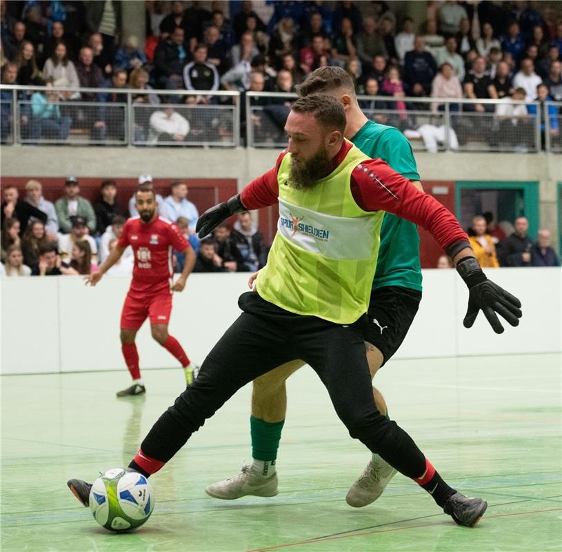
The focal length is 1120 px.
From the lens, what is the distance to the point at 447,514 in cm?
541

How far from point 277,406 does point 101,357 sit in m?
9.81

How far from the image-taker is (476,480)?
6.53m

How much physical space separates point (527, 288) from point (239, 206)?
41.8ft

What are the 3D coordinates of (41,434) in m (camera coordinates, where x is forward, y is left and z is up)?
(9.08, 1.93, -1.28)

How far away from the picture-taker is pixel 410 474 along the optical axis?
16.8 feet

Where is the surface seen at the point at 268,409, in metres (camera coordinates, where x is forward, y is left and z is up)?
(5.84, 0.06, -0.69)

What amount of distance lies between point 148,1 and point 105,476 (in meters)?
17.2

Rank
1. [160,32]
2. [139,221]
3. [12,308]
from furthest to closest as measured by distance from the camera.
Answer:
[160,32] → [12,308] → [139,221]

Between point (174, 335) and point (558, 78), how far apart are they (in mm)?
11499

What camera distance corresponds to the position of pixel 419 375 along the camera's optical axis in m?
14.2

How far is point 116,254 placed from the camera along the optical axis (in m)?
12.1

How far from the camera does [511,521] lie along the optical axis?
17.6 feet

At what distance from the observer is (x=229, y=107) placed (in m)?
19.5

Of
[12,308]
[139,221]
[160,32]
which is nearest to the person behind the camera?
[139,221]

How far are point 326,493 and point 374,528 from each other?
97 cm

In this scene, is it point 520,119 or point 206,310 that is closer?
point 206,310

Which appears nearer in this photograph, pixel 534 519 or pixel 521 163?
pixel 534 519

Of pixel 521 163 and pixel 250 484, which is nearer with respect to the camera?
pixel 250 484

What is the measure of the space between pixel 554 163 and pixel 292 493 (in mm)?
17588

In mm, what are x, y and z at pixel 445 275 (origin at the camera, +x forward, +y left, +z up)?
(17266, -2521, 5)

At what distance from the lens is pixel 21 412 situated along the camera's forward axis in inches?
418

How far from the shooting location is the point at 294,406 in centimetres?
1101
